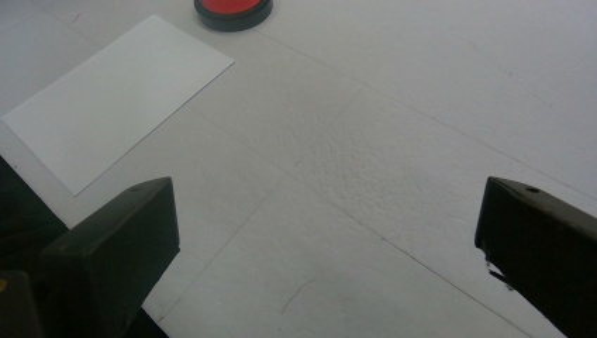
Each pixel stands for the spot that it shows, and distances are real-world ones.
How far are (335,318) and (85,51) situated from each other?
288 millimetres

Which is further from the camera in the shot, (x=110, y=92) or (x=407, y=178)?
(x=110, y=92)

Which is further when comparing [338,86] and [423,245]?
[338,86]

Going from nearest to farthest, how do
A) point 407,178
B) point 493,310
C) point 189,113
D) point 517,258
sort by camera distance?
point 517,258 → point 493,310 → point 407,178 → point 189,113

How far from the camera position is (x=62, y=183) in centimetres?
19.9

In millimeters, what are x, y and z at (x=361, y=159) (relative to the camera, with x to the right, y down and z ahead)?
(40, -5, 196)

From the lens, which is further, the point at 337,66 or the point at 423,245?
the point at 337,66

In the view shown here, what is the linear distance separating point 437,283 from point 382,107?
118 millimetres

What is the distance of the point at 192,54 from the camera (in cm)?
25.1

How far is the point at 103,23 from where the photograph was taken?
277 millimetres

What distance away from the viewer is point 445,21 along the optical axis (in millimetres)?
254

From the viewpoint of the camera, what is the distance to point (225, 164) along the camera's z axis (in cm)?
19.9

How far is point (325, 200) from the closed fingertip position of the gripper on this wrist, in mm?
72

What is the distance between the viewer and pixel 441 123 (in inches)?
8.11

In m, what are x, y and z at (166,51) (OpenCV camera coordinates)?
(-0.109, -0.098, 0.254)

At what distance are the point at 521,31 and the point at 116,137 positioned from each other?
0.32m

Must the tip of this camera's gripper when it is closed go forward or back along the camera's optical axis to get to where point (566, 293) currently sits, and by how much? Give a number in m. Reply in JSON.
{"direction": "back", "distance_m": 0.047}

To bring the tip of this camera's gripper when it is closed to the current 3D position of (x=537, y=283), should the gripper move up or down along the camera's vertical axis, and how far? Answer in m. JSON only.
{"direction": "down", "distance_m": 0.021}

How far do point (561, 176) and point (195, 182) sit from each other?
0.22 metres

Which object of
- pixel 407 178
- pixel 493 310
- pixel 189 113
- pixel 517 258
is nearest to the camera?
pixel 517 258

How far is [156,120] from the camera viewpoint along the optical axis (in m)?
0.22

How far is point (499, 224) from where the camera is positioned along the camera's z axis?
0.274ft

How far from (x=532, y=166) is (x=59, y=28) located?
39.2cm

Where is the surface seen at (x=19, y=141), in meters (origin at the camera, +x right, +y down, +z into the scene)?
(-0.199, -0.019, 0.217)

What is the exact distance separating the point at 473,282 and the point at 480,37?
0.19 m

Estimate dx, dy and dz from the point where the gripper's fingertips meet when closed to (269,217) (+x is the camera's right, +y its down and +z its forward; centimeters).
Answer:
(-2.5, 2.2, 6.8)

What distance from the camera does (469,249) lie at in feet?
0.54
